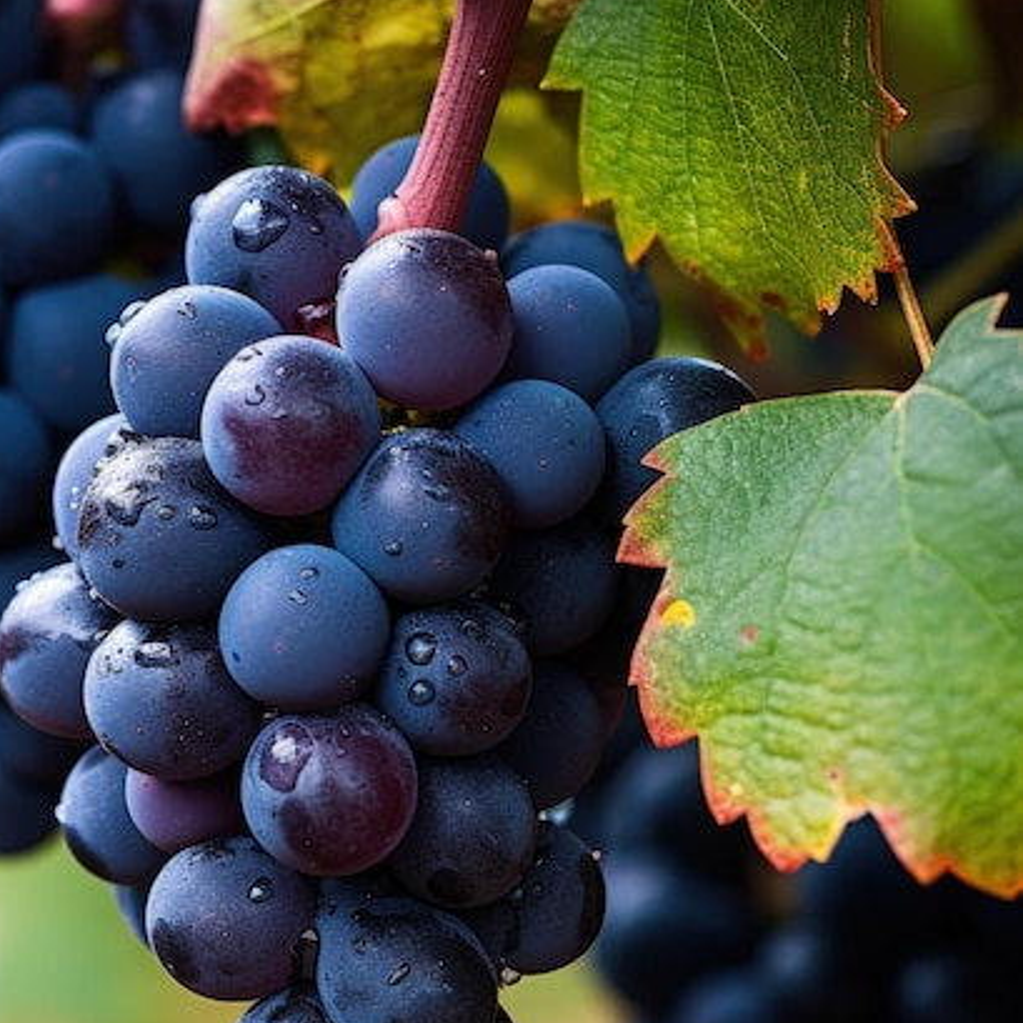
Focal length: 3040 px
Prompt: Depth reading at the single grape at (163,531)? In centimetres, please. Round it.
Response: 27 cm.

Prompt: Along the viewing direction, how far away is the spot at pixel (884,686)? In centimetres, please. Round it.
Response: 27 cm.

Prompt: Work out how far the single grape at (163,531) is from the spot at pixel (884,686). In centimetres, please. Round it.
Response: 6 cm.

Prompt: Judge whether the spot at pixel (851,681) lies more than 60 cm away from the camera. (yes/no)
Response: No.

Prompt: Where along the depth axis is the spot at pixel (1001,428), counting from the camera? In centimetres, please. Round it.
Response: 27 cm.

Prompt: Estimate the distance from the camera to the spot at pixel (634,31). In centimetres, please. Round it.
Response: 30 cm.

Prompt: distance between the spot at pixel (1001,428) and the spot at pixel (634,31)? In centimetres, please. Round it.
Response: 6 cm.

